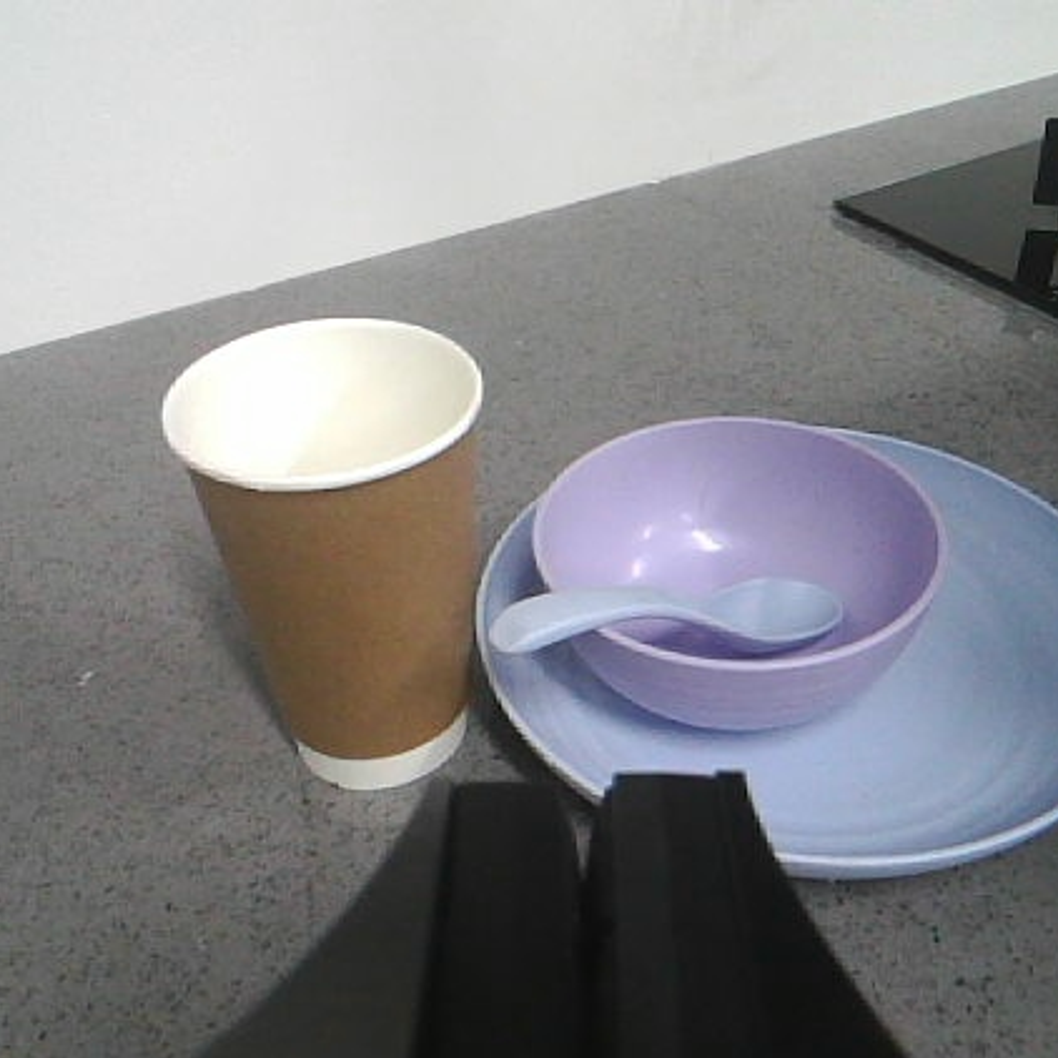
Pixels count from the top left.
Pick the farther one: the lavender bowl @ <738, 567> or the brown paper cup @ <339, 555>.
the lavender bowl
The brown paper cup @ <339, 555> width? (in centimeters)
7.4 cm
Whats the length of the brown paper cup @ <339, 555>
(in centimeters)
14.8 cm
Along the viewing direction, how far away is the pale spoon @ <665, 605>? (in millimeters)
389 mm
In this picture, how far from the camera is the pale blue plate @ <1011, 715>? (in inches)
16.4 in
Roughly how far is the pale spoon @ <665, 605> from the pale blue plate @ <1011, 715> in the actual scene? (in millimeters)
126 mm
